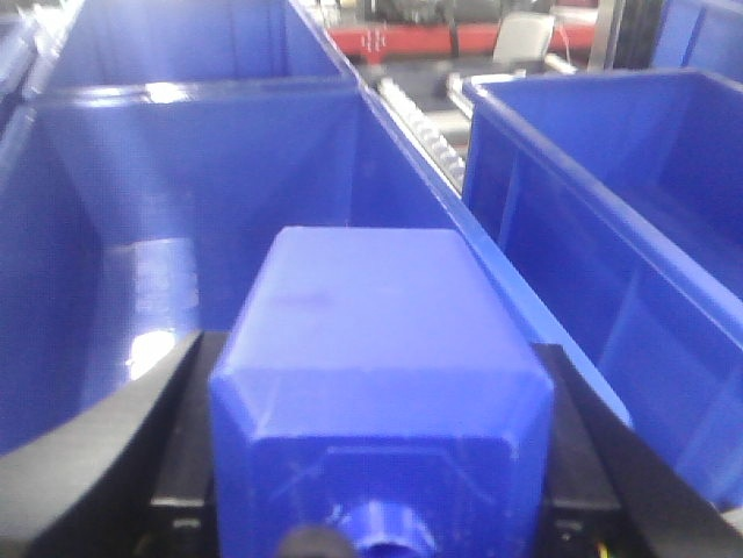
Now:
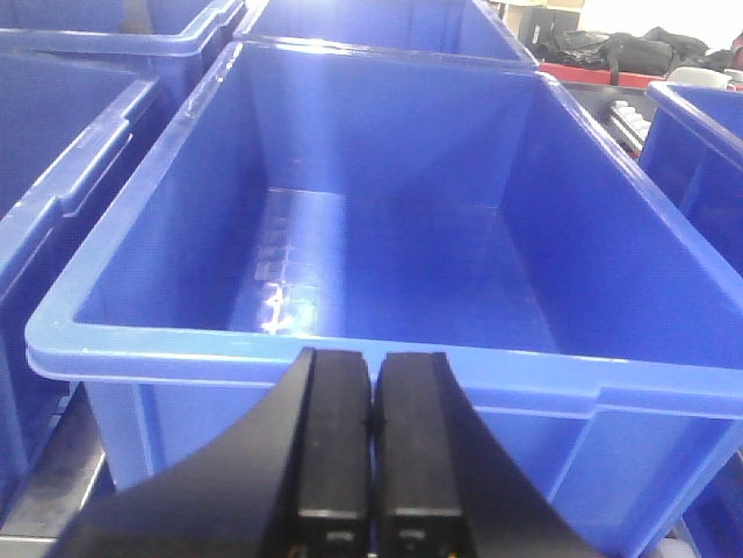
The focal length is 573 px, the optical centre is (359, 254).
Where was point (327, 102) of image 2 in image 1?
[148, 152]
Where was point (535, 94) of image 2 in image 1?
[359, 110]
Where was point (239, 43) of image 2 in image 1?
[30, 109]
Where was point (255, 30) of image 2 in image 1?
[52, 82]
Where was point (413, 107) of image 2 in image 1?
[241, 141]
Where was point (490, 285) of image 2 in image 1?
hidden
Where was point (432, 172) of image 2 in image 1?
[276, 200]
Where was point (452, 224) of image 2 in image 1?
hidden
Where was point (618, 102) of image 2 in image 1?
[452, 75]
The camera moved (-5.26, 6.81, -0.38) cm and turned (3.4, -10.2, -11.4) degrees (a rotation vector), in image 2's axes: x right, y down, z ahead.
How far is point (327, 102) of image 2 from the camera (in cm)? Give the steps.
In image 1: (148, 152)
Lens distortion: small
Without the rotation = (148, 152) rotated by (-3.4, 10.2, 11.4) degrees = (278, 163)
Shift in y = 163 - 102 = 61 px
Pixels from centre = 163 - 254 = -91 px
Depth = (focal length × move down - pixels from centre × move ahead) / shift = (573 × 6.81 - (-91) × (-0.38)) / 61 = (3902.13 - 34.58) / 61 = 3867.55 / 61 = 63.4 cm
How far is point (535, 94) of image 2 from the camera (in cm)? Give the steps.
In image 1: (359, 110)
Lens distortion: small
Without the rotation = (359, 110) rotated by (-3.4, 10.2, 11.4) degrees = (486, 156)
Shift in y = 156 - 94 = 62 px
Pixels from centre = 156 - 254 = -98 px
Depth = (focal length × move down - pixels from centre × move ahead) / shift = (573 × 6.81 - (-98) × (-0.38)) / 62 = (3902.13 - 37.24) / 62 = 3864.89 / 62 = 62.3 cm
